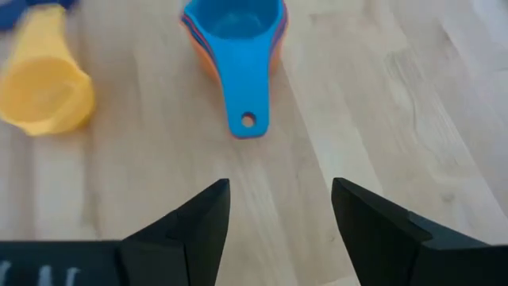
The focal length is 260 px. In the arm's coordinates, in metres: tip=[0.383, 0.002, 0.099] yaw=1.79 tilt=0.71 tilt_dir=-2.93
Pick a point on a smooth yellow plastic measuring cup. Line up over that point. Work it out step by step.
Smooth yellow plastic measuring cup: pixel (46, 90)
Spot straight below the gripper: (266, 211)
Gap right in the image: about -0.194 m
Gap up in the image: about 0.100 m
Image right, in the arm's axes = (cos(yaw), sin(yaw)) = (cos(1.79), sin(1.79)) = (-0.217, 0.976)
Image up, in the arm's axes = (-sin(yaw), cos(yaw)) = (-0.976, -0.217)
Move = gap right * image right + gap up * image up = -0.194 * (-0.217, 0.976) + 0.100 * (-0.976, -0.217) = (-0.056, -0.211) m
Target = tip + move = (0.383, 0.002) + (-0.056, -0.211) = (0.327, -0.209) m
Length of the move = sqrt((-0.056)^2 + (-0.211)^2) = 0.218 m
Lined up already (within 0.02 m)? 0.218 >= 0.02, so no
